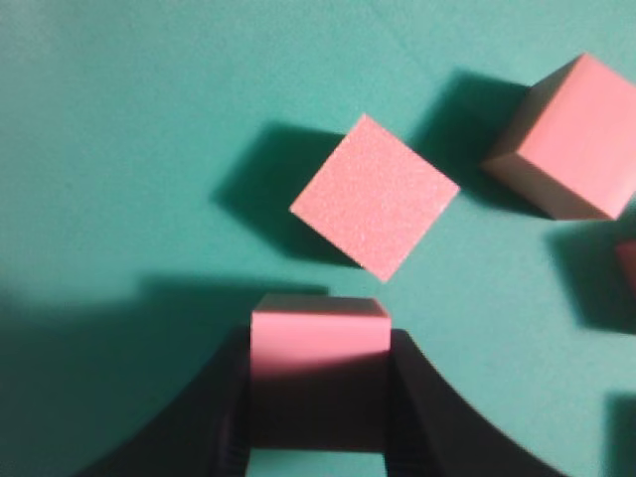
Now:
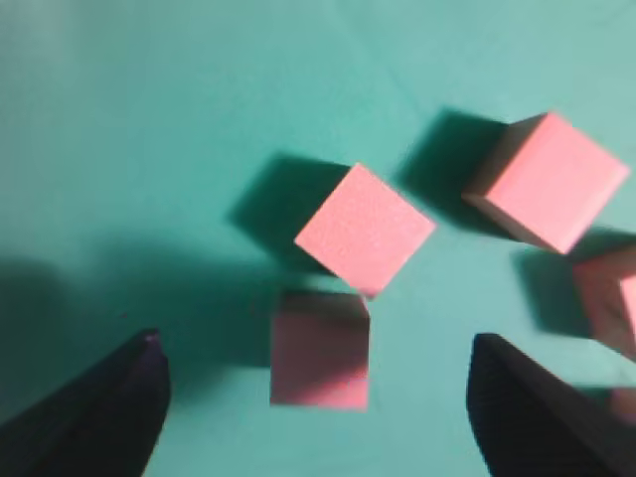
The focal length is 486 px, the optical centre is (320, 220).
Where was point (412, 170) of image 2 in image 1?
[424, 138]
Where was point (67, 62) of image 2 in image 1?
[32, 25]
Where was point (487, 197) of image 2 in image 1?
[518, 152]
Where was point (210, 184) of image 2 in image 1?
[192, 159]
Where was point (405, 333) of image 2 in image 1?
[423, 331]
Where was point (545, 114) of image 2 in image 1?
[579, 56]
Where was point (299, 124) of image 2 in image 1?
[294, 90]
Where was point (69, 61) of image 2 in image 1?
[34, 24]
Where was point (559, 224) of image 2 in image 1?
[606, 180]
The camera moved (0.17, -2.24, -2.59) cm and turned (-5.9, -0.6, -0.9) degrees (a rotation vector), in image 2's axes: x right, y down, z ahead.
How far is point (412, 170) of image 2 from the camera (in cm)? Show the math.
Same point in image 1: (424, 138)
Lens distortion: small
With the camera's turn undone = (424, 138) rotated by (5.9, 0.6, 0.9) degrees = (434, 87)
Disparity in y = 87 − 170 = -83 px
Pixels from centre = 87 − 220 = -133 px
Depth = (focal length × move down − pixels from centre × move ahead) / disparity = (486 × (-2.24) − (-133) × (-2.59)) / (-83) = (-1088.64 − 344.47) / (-83) = -1433.11 / (-83) = 17.3 cm
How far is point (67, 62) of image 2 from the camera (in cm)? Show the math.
Same point in image 1: (32, 25)
Lens distortion: small
With the camera's turn undone = (32, 25) rotated by (5.9, 0.6, 0.9) degrees = (29, -39)
Disparity in y = -39 − 62 = -101 px
Pixels from centre = -39 − 220 = -259 px
Depth = (focal length × move down − pixels from centre × move ahead) / disparity = (486 × (-2.24) − (-259) × (-2.59)) / (-101) = (-1088.64 − 670.81) / (-101) = -1759.45 / (-101) = 17.4 cm
